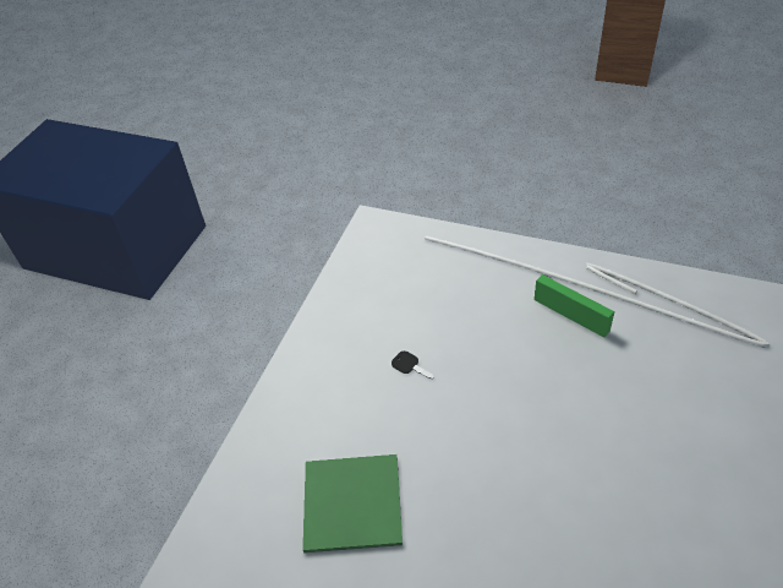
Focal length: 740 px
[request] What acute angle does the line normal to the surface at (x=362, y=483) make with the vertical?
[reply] roughly 0 degrees
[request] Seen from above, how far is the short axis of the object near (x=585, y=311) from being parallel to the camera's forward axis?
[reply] roughly 41 degrees
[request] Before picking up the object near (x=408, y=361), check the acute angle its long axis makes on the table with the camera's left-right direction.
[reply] roughly 38 degrees
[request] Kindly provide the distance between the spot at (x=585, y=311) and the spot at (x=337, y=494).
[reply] roughly 36.0 centimetres
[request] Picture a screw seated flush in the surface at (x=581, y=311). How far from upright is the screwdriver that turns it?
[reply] roughly 89 degrees
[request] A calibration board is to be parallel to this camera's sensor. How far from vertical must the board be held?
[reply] roughly 47 degrees
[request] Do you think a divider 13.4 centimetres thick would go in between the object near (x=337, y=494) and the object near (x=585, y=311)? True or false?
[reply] true
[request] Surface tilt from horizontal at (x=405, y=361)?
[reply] roughly 1 degree
